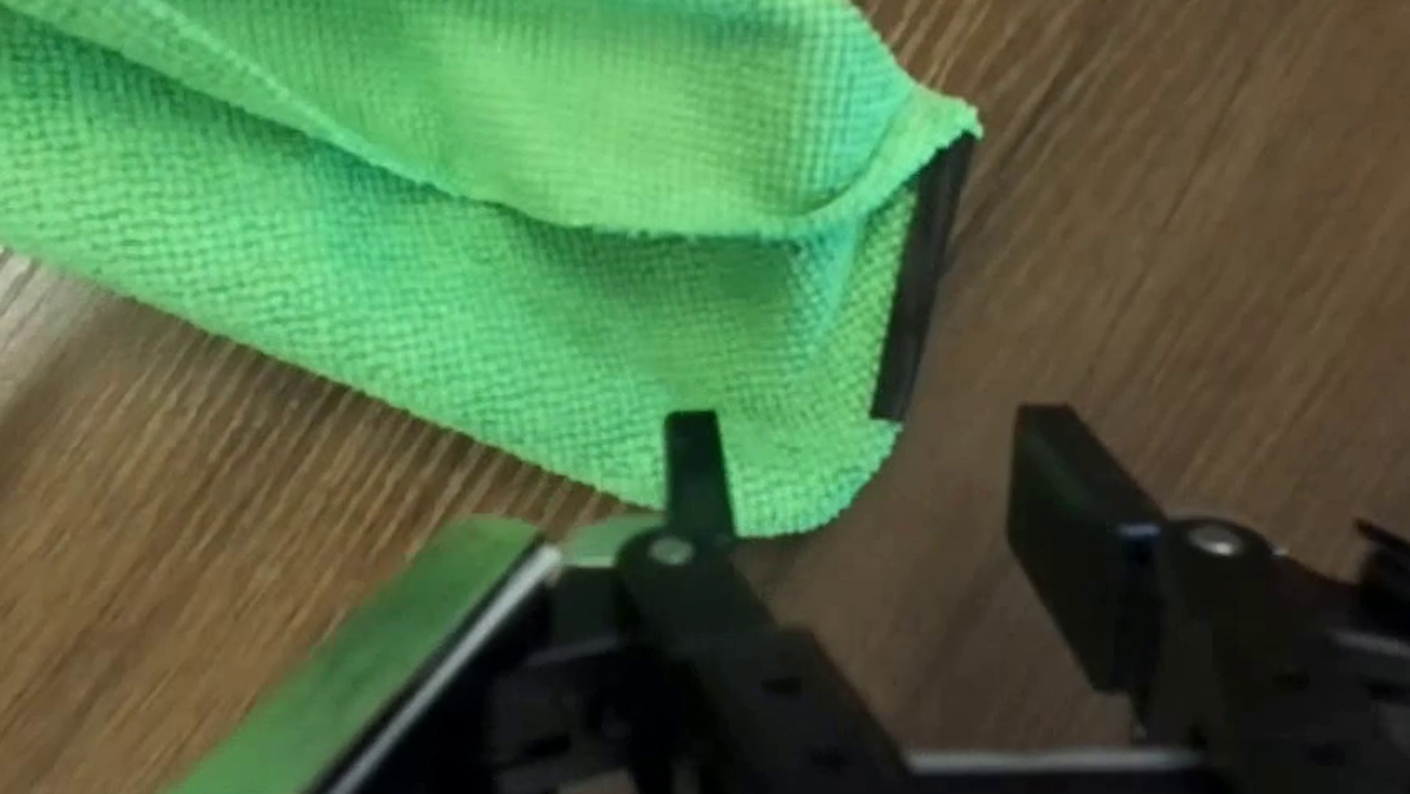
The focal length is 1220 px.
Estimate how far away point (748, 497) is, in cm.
19.0
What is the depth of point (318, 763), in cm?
9.0
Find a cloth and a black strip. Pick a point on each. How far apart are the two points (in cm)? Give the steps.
Cloth: at (160, 10), depth ≈ 14.5 cm
Black strip: at (942, 176), depth ≈ 18.2 cm
Gap across the image ≈ 10.2 cm
Depth gap = 18.2 - 14.5 = 3.7 cm
Distance = √(gap across the image² + depth gap²) = √(10.2² + 3.7²) = 10.9 cm
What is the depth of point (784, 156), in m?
0.169
